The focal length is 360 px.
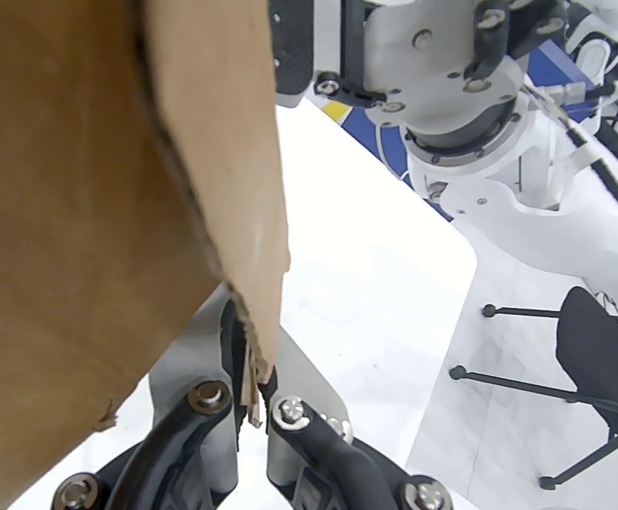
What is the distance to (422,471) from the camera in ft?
3.97

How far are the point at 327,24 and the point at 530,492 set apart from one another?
1.84 meters

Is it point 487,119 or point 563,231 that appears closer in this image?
point 487,119

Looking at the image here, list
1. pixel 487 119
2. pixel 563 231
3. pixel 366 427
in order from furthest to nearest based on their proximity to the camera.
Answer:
1. pixel 366 427
2. pixel 563 231
3. pixel 487 119

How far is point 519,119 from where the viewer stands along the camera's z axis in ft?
0.77

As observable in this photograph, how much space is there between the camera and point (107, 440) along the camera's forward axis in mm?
285

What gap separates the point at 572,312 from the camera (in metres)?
1.39

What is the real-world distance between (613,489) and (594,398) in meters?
0.99

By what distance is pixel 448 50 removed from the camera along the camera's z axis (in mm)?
175

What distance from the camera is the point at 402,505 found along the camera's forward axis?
0.07 metres

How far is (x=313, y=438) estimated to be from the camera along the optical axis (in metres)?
0.08

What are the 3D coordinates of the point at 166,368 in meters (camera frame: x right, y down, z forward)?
(-0.039, 0.031, 0.092)

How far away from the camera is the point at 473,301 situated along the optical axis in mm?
1820

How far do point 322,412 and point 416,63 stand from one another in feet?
0.53

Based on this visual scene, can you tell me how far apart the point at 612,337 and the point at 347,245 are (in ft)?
4.50

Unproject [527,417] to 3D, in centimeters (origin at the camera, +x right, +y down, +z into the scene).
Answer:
(95.9, 70.4, 160.7)

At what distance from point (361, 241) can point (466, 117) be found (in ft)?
1.27

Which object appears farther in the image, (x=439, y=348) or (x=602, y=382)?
(x=602, y=382)

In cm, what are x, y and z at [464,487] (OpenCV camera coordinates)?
(57.1, 83.4, 126.3)

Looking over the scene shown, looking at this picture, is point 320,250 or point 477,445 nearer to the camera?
point 320,250

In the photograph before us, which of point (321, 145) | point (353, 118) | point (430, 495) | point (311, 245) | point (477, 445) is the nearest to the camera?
point (430, 495)

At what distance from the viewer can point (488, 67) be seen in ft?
0.56

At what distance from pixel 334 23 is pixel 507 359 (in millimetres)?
1883
